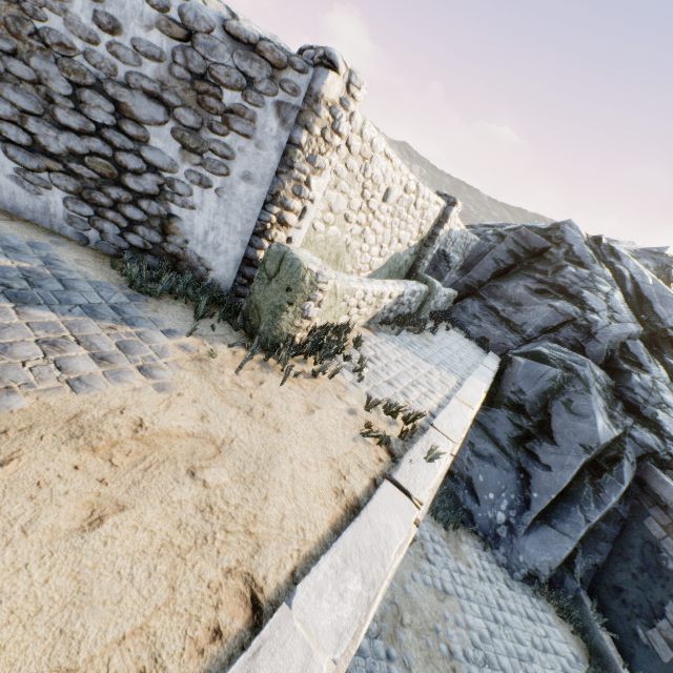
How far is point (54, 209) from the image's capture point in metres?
4.15

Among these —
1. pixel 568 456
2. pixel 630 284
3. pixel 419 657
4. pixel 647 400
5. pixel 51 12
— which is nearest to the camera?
pixel 51 12

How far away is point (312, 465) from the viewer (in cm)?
284

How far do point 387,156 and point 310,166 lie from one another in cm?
203

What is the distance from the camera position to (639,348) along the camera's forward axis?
9203 mm

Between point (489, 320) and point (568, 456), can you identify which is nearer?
point (568, 456)

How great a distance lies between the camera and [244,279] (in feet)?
14.7

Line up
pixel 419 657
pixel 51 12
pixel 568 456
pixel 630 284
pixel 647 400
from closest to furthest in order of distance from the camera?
pixel 51 12, pixel 419 657, pixel 568 456, pixel 647 400, pixel 630 284

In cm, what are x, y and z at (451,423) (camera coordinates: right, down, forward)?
(153, 116, 448)

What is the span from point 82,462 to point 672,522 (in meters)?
10.4

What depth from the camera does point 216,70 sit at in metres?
3.62

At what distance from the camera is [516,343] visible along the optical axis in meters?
9.51

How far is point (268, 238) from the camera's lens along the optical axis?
4301 mm

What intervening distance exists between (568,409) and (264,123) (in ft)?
29.0

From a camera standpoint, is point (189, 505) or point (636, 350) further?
point (636, 350)

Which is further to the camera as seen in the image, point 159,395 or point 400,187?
point 400,187

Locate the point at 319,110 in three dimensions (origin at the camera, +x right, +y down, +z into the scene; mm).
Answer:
(-194, -2518, 3756)

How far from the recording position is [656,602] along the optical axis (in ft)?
21.3

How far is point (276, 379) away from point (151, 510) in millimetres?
1878

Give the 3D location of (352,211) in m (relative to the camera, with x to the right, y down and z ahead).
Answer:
(0.27, -2.09, 5.64)

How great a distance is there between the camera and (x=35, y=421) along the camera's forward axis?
6.81 ft

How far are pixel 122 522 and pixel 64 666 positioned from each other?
1.95 ft

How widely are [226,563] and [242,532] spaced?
20cm
